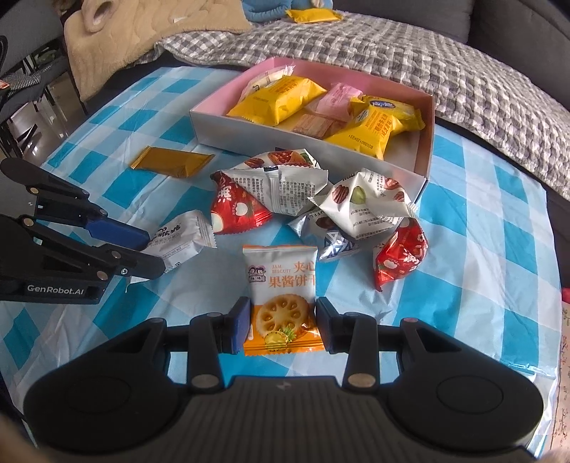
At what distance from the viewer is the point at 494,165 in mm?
276

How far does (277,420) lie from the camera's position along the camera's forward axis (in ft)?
0.15

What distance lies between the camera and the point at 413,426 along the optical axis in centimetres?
3.8

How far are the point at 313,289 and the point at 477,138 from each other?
36.3 cm

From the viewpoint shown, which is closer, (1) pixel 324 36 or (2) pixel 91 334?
(2) pixel 91 334

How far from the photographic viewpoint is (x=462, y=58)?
34.8cm

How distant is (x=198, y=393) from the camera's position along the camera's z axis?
0.173ft

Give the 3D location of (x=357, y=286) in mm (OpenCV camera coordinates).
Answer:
(57, 34, 192)

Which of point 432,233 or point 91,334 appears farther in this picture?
point 432,233

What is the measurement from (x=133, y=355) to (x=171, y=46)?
2.066ft

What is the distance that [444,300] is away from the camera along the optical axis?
0.598 ft

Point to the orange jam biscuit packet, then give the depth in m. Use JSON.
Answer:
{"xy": [281, 303], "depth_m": 0.143}

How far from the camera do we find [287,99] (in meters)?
0.28

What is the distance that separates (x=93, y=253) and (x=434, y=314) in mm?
235

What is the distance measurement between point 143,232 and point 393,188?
0.20 metres

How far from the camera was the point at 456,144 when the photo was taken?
29.3 centimetres

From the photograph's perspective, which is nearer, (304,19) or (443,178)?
(443,178)

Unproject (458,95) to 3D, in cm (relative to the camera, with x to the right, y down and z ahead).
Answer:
(26.4, -21.9, 28.7)
